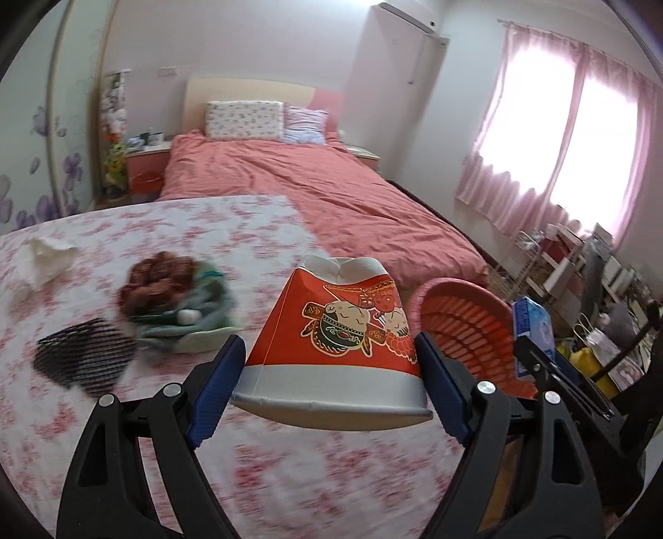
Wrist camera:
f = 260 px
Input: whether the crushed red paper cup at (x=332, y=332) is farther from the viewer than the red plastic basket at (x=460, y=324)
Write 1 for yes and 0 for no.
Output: 0
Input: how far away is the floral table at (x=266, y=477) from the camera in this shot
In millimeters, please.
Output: 140mm
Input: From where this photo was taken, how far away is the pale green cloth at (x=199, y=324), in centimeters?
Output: 20.4cm
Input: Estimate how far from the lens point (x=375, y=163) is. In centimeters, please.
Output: 252.6cm
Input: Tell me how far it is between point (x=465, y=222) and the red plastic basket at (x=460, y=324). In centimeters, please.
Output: 239.6cm
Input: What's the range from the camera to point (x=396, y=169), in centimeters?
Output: 317.7cm
